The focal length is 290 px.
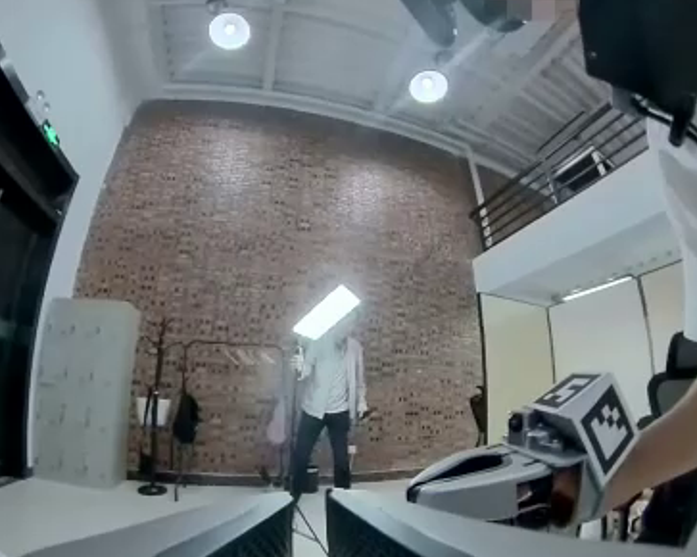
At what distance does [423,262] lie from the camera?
165.96 inches

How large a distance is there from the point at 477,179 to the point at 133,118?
5.777 m

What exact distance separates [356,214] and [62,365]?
154.84 inches

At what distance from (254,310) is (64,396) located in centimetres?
218.9

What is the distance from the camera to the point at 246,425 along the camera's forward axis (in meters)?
2.650

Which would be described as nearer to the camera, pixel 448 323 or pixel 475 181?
pixel 448 323

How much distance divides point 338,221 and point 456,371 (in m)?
2.568

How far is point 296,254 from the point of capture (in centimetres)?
360.4

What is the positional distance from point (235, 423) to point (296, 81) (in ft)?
16.744

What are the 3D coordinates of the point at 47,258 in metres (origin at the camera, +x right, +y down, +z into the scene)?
(-2.969, -0.401, 2.082)

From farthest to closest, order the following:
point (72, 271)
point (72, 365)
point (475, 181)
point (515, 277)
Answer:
point (475, 181) → point (515, 277) → point (72, 271) → point (72, 365)

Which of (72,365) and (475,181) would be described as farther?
(475,181)

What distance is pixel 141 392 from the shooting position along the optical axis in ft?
7.884

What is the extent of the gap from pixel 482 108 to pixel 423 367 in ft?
14.615

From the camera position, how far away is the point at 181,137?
3.760 m

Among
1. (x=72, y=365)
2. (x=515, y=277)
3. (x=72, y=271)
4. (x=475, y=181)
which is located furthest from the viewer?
(x=475, y=181)

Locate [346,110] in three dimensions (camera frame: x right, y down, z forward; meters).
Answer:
(0.018, -2.825, 4.787)

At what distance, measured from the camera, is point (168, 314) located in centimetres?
281.9

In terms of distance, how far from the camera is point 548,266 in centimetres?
322.6

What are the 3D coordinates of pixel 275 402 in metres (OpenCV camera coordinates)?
(-0.778, 1.319, 2.846)

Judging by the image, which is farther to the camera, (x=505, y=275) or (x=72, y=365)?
(x=505, y=275)

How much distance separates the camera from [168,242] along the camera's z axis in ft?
10.256

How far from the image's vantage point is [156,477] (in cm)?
206.3
